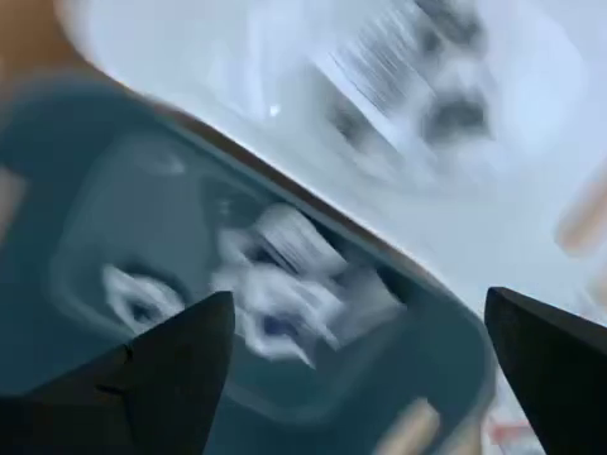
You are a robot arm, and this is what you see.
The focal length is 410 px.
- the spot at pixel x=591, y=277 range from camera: 226 mm
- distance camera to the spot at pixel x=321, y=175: 201 mm
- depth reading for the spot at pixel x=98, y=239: 214 mm
